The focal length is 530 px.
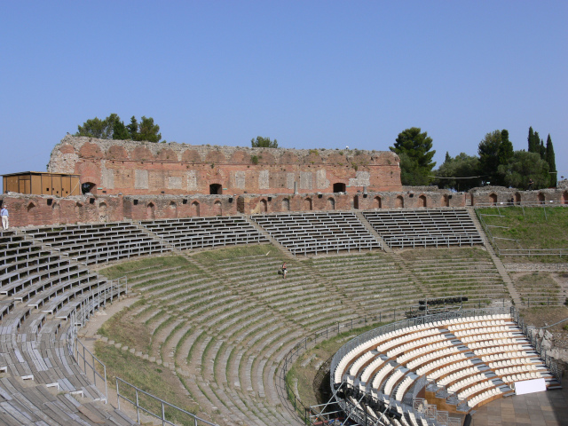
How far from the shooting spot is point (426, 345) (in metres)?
19.8

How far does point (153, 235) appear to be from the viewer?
2542cm

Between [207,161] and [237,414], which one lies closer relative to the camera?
[237,414]

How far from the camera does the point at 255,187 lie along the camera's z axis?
37562mm

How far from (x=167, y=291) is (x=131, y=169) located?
16.5 m

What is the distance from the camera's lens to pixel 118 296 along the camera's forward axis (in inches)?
689

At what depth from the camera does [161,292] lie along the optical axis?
1895 cm

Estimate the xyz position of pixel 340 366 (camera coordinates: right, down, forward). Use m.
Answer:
(1.73, 4.74, 16.38)

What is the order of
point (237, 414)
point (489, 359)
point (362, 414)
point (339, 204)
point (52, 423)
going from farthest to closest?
1. point (339, 204)
2. point (489, 359)
3. point (362, 414)
4. point (237, 414)
5. point (52, 423)

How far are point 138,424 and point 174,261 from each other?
14.8 m

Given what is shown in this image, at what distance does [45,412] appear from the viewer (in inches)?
323

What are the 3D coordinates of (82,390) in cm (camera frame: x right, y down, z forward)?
(-344, 304, 910)

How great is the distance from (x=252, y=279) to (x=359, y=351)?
6.53m

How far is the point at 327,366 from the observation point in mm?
17625

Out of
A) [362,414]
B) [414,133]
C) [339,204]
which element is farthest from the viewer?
[414,133]

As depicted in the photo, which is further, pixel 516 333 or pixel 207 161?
pixel 207 161

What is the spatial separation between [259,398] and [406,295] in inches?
482

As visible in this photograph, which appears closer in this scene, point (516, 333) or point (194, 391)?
point (194, 391)

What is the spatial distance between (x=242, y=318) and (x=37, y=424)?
11.5 metres

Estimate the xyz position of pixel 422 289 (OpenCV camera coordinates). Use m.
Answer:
(6.59, 3.64, 25.25)

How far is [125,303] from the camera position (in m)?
17.1

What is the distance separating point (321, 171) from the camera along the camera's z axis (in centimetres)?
3922

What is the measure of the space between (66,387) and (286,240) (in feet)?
64.5
